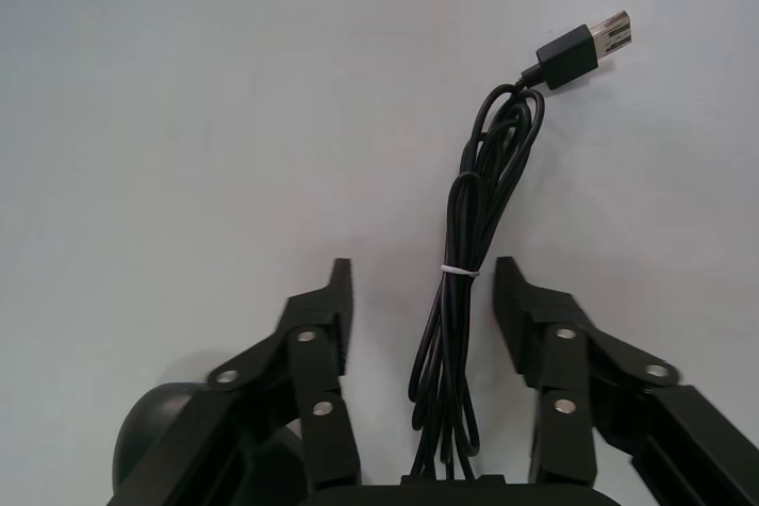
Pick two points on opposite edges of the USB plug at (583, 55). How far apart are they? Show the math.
Physical size ≈ 1.6 cm
Edges: (571, 31), (591, 71)
Size in the image = √((591 - 571)² + (71 - 31)²) = 45 px
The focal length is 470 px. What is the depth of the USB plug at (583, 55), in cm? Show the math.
Distance = focal length × physical size / size in the image = 470 × 1.6 / 45 = 16.7 cm
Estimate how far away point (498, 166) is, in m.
0.164
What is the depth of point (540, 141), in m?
0.180
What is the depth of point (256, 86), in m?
0.204
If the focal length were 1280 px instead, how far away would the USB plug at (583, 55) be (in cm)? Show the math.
Distance = focal length × physical size / size in the image = 1280 × 1.6 / 45 = 45.5 cm
